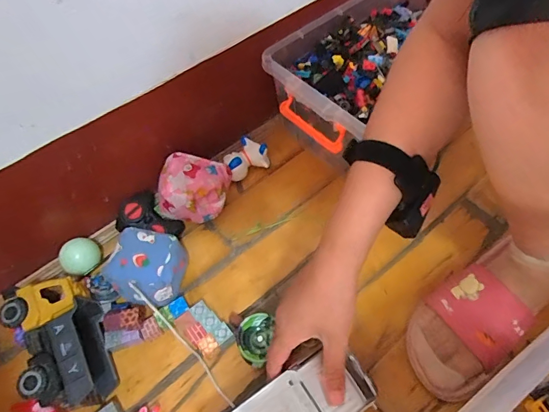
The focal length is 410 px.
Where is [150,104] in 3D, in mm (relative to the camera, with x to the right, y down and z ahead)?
(-155, -127, 523)

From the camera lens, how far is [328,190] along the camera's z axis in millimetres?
614

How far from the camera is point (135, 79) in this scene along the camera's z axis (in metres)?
0.493

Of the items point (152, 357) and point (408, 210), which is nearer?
point (408, 210)

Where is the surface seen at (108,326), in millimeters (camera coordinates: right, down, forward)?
(-196, 143, 497)

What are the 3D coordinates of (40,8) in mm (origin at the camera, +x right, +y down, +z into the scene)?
(-209, -176, 376)

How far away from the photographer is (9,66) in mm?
403

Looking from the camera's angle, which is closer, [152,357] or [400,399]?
[400,399]

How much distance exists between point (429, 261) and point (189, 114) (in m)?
0.388

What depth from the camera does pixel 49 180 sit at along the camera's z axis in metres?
0.502

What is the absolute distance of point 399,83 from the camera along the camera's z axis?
0.369 meters

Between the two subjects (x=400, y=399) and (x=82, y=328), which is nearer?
(x=400, y=399)

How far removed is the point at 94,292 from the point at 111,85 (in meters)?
0.257

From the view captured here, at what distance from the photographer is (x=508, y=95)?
174 mm

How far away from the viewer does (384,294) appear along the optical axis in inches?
20.36

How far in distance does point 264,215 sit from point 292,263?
0.092 meters

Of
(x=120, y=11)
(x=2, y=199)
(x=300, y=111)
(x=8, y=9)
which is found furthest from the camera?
(x=300, y=111)

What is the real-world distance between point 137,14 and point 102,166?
19.6cm

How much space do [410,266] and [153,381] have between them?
351mm

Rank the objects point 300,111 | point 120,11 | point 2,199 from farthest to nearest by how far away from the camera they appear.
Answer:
1. point 300,111
2. point 2,199
3. point 120,11

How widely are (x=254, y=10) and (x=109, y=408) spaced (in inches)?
20.04

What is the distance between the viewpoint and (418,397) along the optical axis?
449 mm

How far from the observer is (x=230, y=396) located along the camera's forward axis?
47.1 centimetres
